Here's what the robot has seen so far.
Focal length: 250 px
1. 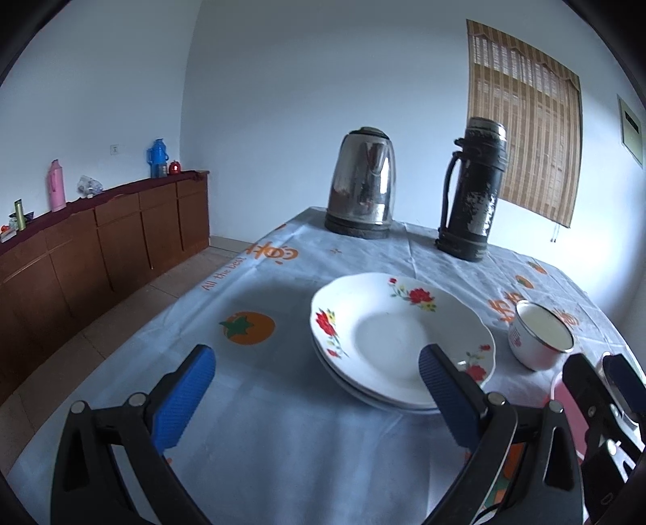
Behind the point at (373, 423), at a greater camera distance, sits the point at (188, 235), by 1.9 m.
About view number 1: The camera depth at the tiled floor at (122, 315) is 1.3 m.
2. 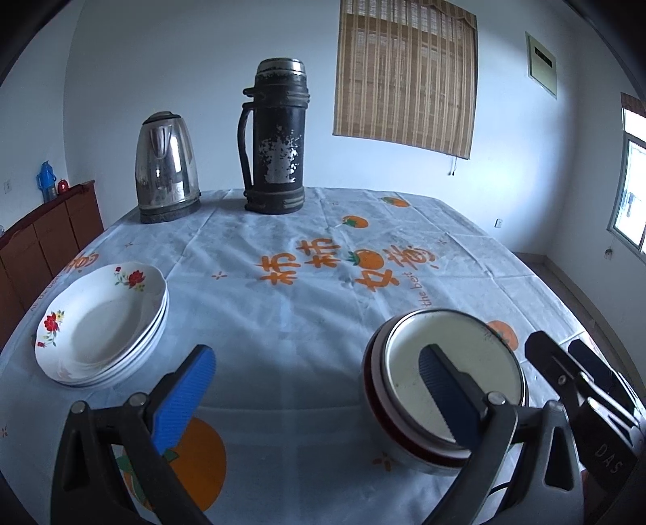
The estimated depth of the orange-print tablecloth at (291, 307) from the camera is 0.3 m.
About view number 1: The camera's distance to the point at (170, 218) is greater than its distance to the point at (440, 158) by 0.3 m.
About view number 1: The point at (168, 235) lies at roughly 1.8 m from the camera.
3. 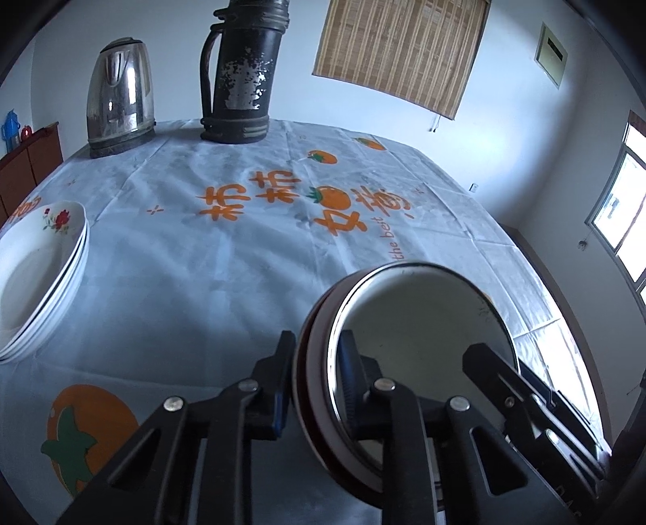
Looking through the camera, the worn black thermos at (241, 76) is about 0.3 m away.
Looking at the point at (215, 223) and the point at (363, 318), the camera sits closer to the point at (363, 318).
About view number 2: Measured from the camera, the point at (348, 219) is 0.5 m away.
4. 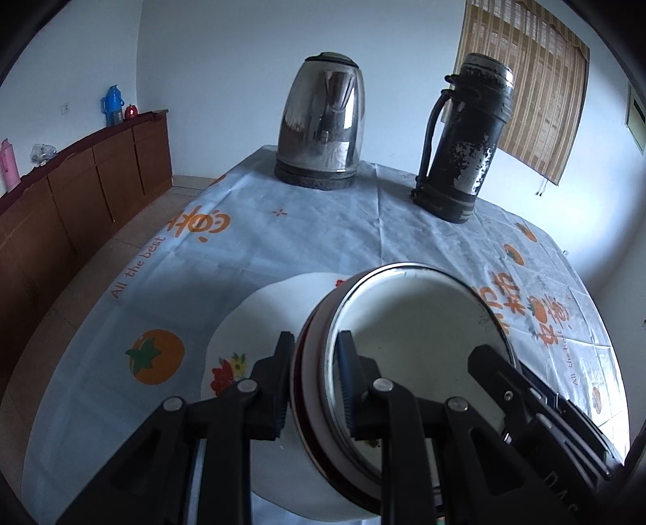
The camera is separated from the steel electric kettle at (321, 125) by 0.4 m.
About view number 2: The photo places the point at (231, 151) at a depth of 1.5 m.
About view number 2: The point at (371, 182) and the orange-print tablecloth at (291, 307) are 1.7 m apart.
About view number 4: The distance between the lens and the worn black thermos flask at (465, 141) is 0.3 m.
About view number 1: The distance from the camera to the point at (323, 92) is 1.5 m.
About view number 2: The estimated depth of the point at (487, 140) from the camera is 1.5 m.
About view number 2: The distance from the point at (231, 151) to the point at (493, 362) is 1.8 m.
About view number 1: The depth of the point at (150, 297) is 1.5 m.
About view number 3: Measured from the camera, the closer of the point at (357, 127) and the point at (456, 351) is the point at (456, 351).
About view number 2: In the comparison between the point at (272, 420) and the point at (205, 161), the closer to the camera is the point at (272, 420).
